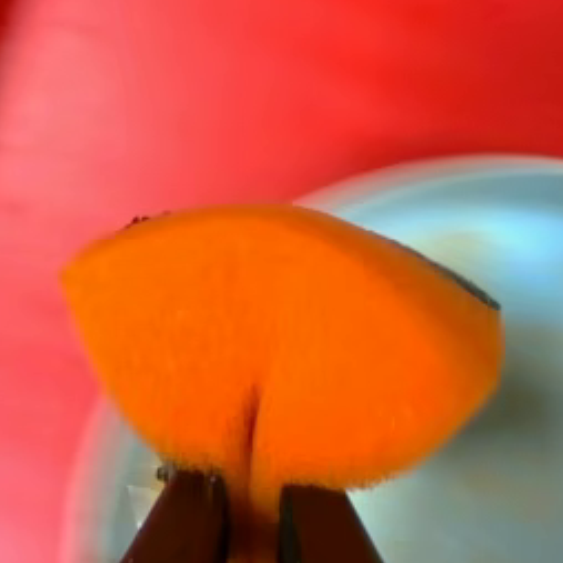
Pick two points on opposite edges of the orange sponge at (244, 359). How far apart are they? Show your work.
Real size ≈ 4.3 cm
Edges: (131, 425), (419, 258)
Size in the image = √((419 − 131)² + (425 − 258)²) = 333 px
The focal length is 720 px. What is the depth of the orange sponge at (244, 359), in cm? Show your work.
Distance from the camera = focal length × real size / size in the image = 720 × 4.3 / 333 = 9.3 cm
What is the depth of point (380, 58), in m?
0.174
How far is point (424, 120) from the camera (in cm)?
17.3
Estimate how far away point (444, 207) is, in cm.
17.1
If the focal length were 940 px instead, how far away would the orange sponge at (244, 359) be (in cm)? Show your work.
Distance from the camera = focal length × real size / size in the image = 940 × 4.3 / 333 = 12.1 cm
